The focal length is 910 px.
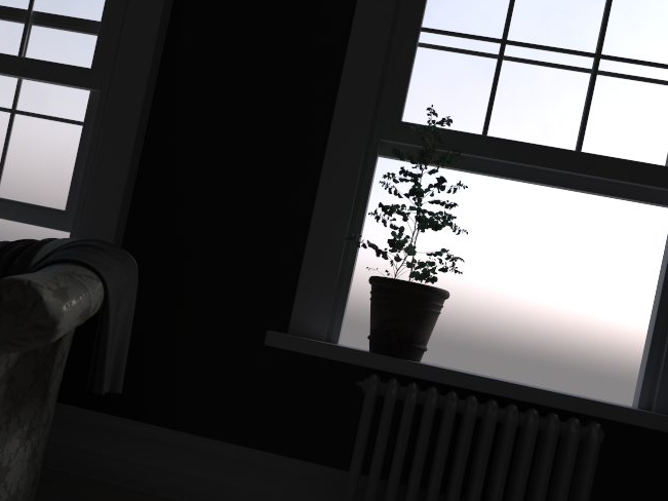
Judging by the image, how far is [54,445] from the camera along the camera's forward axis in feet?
14.5

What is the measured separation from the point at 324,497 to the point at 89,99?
2.29 metres

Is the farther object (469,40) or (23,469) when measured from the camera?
(469,40)

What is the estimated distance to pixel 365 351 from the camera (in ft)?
13.4

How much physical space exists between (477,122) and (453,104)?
0.14m

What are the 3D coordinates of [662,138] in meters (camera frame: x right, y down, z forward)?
(1.47, -0.50, 4.28)

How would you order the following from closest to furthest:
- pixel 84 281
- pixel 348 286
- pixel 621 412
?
1. pixel 84 281
2. pixel 621 412
3. pixel 348 286

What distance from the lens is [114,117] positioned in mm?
4445

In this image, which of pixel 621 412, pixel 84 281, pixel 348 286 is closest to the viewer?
pixel 84 281

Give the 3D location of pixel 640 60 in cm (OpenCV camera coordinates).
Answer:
(139, -86, 432)

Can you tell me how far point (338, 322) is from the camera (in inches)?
169

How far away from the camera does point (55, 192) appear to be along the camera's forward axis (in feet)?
14.9

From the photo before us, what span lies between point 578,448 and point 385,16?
7.21 ft

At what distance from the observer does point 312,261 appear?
4.30m

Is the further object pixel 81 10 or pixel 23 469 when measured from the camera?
pixel 81 10

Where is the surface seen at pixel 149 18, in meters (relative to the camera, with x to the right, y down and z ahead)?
(-0.91, -1.13, 4.48)

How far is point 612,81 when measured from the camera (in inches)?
170

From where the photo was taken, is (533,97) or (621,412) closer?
(621,412)

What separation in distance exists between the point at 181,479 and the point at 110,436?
42 centimetres

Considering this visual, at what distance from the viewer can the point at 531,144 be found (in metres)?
4.30

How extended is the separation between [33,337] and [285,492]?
6.26 feet

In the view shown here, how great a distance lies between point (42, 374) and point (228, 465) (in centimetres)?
139

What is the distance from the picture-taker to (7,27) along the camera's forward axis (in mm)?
4596
